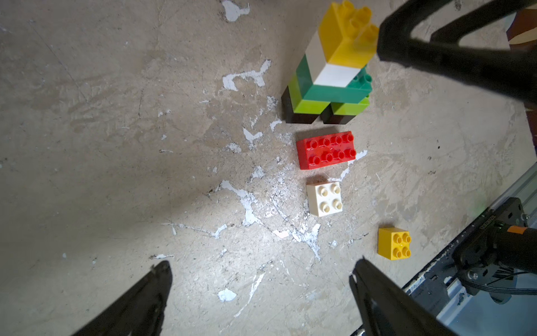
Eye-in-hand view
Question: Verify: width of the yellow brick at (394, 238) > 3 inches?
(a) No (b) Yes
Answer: (a)

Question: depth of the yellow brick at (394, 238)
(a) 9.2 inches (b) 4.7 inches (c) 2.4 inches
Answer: (a)

